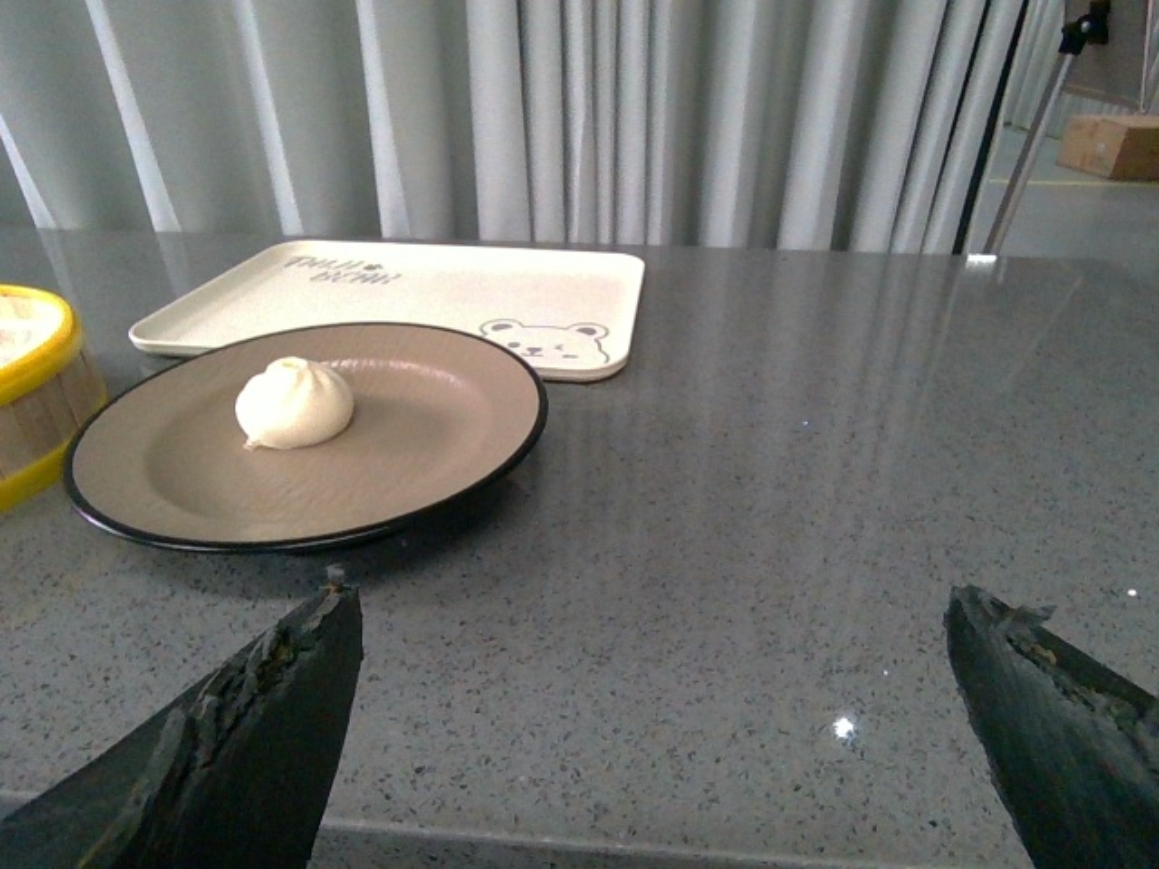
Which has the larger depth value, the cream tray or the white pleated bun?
The cream tray sits farther back.

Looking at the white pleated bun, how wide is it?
Around 58 mm across.

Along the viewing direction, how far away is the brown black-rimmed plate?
Depth: 374 mm.

